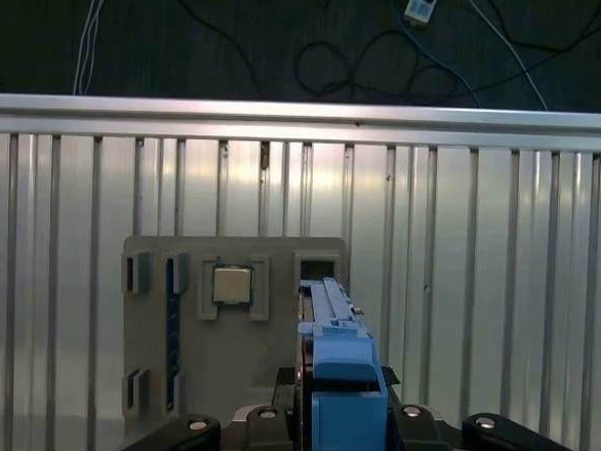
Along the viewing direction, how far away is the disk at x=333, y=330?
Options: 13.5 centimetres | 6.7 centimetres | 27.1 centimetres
13.5 centimetres
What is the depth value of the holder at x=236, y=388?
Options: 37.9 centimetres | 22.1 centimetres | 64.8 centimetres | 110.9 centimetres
37.9 centimetres
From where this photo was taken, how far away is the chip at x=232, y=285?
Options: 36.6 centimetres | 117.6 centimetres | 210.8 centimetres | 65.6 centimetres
36.6 centimetres
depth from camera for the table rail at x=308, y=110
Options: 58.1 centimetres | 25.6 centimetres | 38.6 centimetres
38.6 centimetres
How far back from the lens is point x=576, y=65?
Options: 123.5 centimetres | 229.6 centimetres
123.5 centimetres
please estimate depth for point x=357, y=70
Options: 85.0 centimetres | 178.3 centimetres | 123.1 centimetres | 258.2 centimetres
123.1 centimetres
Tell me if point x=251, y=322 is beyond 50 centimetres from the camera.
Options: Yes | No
No
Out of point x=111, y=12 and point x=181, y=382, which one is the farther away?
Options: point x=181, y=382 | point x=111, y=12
point x=111, y=12
